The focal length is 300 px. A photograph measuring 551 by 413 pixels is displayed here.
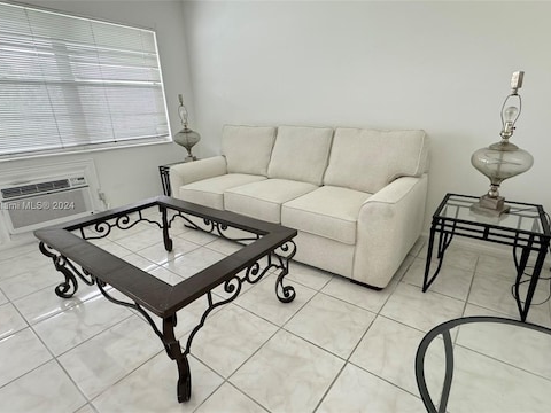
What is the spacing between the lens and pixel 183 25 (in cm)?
332

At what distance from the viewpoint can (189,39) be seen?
3.33m

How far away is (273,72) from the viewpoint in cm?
274

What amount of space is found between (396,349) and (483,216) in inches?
34.1

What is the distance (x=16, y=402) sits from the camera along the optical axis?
1.20 m

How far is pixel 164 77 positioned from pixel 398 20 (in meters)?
2.41

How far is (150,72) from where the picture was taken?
320 centimetres

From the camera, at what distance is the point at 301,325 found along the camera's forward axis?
148 cm

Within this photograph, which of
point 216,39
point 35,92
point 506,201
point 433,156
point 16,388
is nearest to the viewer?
point 16,388

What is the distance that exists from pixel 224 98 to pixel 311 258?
214 centimetres

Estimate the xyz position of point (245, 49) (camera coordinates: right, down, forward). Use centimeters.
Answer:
(-28, -151, 288)

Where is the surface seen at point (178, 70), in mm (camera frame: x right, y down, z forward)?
(-1064, -1509, 3377)

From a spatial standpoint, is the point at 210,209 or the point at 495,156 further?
the point at 210,209

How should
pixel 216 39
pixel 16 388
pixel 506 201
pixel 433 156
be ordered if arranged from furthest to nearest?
1. pixel 216 39
2. pixel 433 156
3. pixel 506 201
4. pixel 16 388

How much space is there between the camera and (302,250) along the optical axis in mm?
1913

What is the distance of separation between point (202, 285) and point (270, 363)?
501 millimetres

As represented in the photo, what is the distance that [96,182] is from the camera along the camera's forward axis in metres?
2.93

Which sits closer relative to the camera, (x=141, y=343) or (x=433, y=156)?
(x=141, y=343)

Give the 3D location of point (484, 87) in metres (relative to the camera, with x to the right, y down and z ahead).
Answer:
(1.33, -0.75, 1.79)

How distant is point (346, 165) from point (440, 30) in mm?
1052

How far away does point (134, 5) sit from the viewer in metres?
2.91

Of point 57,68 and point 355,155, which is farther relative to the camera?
point 57,68

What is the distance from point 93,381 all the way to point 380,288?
1.43 meters
